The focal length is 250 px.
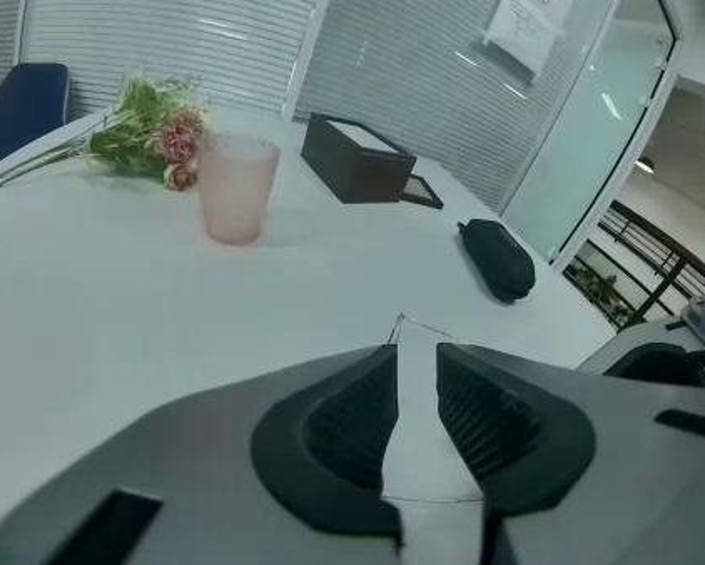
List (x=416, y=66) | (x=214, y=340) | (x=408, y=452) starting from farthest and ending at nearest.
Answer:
(x=416, y=66), (x=214, y=340), (x=408, y=452)

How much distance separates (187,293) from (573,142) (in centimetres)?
164.4

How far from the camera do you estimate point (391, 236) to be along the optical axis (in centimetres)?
35.7

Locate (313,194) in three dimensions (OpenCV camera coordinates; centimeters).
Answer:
(-6.6, -13.6, 38.8)

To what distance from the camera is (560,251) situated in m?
1.602

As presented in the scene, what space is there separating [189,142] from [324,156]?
22.2 cm

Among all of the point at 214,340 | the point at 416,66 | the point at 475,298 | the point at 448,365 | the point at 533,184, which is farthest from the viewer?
the point at 533,184

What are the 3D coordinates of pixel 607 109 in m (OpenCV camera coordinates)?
(1.417, -0.931, 0.731)

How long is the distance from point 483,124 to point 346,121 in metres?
0.672

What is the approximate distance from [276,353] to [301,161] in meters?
0.405

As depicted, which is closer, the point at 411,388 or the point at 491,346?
the point at 411,388

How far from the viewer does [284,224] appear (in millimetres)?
312

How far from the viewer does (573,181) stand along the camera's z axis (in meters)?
1.080

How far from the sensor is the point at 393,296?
10.66 inches

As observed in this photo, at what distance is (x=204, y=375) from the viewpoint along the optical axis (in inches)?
6.71

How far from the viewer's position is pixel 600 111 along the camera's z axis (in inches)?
29.06

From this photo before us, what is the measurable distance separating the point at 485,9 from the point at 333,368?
1.067 meters

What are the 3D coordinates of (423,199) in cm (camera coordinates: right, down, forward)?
(14.0, -16.6, 47.4)

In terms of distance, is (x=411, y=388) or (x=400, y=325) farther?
(x=400, y=325)

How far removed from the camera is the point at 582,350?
26.2cm

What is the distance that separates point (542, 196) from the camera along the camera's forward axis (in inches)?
44.00

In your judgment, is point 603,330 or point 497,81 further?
point 497,81

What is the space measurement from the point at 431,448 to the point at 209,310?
19.6 centimetres
